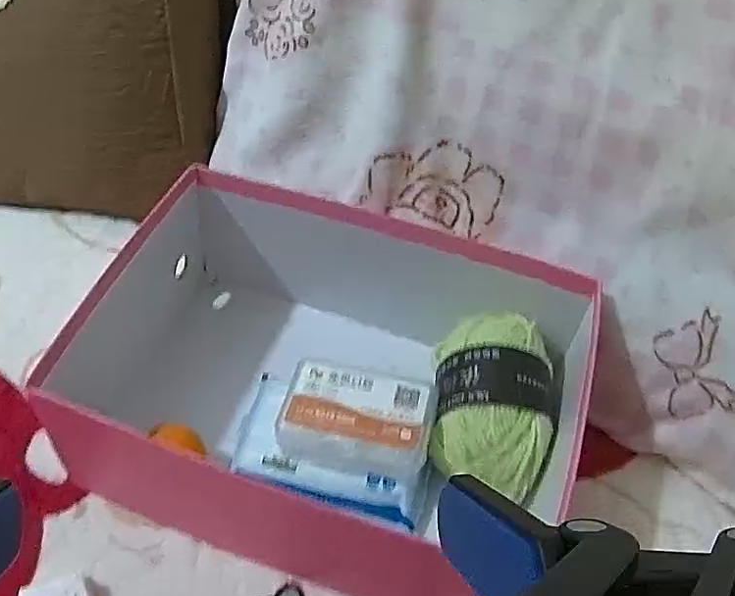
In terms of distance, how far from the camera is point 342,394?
1.425 feet

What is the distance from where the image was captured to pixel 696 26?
38.1 cm

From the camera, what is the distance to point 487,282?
1.550ft

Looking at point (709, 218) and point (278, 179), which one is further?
point (278, 179)

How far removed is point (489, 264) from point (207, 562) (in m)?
0.253

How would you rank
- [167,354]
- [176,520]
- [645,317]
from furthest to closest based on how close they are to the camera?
1. [167,354]
2. [645,317]
3. [176,520]

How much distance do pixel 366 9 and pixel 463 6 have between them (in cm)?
6.4

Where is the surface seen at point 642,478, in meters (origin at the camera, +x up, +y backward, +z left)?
(-0.121, -0.471, -0.194)

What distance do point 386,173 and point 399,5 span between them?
11.4cm

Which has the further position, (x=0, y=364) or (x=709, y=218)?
(x=0, y=364)

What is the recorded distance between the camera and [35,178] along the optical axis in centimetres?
56.5

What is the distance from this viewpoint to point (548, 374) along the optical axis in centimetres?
45.1

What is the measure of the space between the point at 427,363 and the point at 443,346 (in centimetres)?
5.4

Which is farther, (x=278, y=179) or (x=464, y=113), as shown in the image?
(x=278, y=179)

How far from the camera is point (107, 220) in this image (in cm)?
58.6

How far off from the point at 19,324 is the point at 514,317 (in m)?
0.361

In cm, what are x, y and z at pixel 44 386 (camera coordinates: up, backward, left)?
(-4.8, -36.6, 17.4)

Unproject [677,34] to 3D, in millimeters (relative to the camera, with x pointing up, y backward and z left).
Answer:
(154, -387, -189)

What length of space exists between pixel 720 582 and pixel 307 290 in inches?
18.46

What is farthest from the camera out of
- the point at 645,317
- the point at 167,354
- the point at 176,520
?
the point at 167,354

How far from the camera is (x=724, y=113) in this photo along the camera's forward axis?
0.392 metres

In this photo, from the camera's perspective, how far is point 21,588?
0.360 m

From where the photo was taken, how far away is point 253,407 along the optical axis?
1.558 feet
